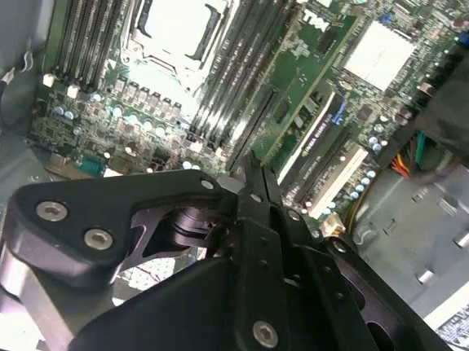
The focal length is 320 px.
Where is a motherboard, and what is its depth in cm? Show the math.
Pixel: (155, 85)
Endpoints: (33, 117), (412, 117)
Span in pixels = 412 - 33 = 379 px
Real span: about 34.5 cm
Distance from the camera = focal length * real span / span in pixels = 320 * 34.5 / 379 = 29.1 cm
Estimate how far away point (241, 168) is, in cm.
15.8
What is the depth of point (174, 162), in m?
0.322
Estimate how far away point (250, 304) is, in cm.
6.9
